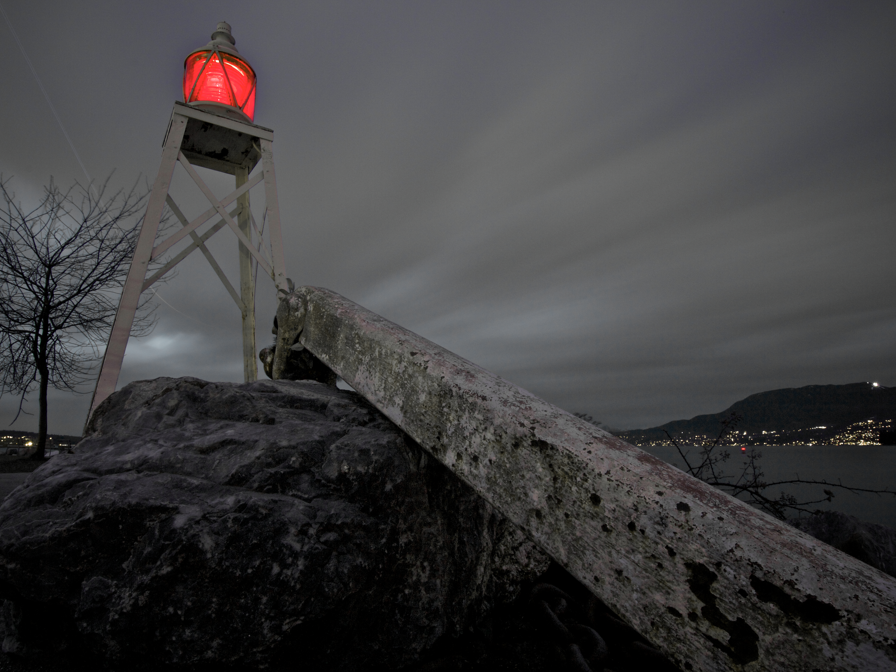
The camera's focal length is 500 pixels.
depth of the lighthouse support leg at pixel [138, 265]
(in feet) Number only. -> 12.7
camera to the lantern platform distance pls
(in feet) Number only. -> 15.2
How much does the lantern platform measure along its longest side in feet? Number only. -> 2.9
